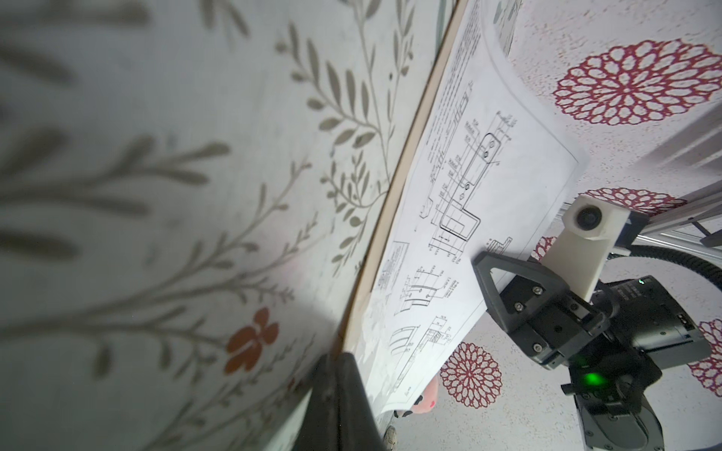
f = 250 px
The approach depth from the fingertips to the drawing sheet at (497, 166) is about 10.9 centimeters.
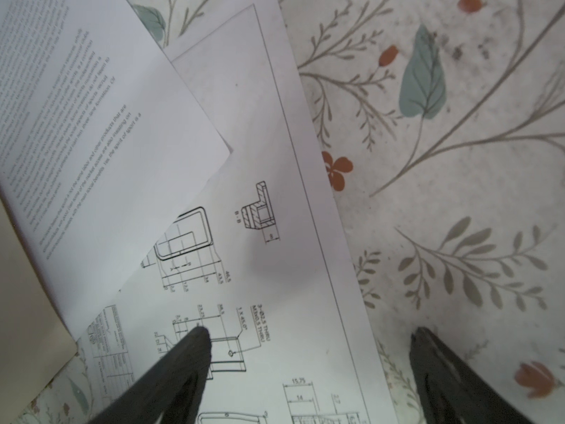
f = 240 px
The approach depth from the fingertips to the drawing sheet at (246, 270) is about 3.5 centimeters.
